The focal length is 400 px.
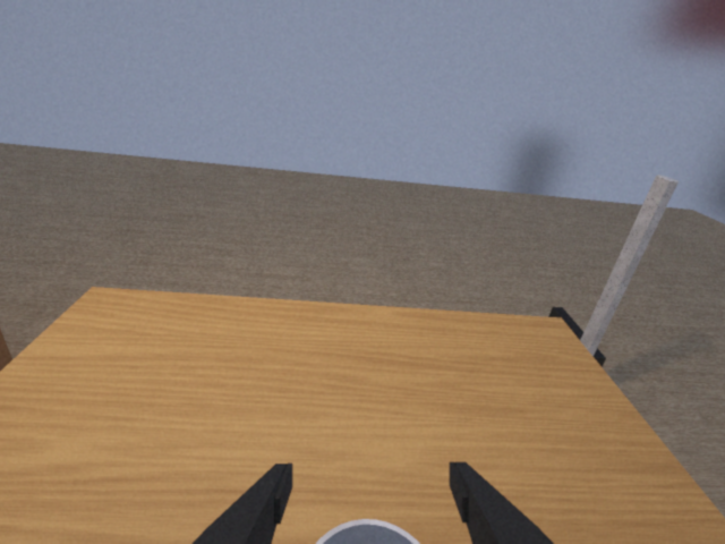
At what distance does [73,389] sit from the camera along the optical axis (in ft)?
1.450

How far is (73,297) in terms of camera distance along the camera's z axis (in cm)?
204.8

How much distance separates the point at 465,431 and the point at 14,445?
44.9 cm

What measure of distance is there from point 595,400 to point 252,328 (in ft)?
1.545

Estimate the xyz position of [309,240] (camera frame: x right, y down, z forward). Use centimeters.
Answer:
(-39.5, -23.1, 295.4)

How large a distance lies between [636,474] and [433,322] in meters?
0.307

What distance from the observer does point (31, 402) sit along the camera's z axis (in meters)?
0.421

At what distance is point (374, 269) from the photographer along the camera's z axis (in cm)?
266.8

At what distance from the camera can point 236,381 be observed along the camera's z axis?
1.564 ft

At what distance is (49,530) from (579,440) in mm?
515

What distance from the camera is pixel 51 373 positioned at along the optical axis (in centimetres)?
45.9

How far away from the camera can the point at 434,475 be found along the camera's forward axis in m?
0.394

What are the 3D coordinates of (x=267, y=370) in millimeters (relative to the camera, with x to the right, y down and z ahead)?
(-119, 123, 499)

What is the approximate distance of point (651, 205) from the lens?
1319 millimetres

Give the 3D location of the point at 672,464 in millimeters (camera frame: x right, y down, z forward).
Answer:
(342, 213, 436)

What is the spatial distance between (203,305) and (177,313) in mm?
38

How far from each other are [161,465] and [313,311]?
29.6 centimetres

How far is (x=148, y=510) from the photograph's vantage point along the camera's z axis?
33.9 centimetres
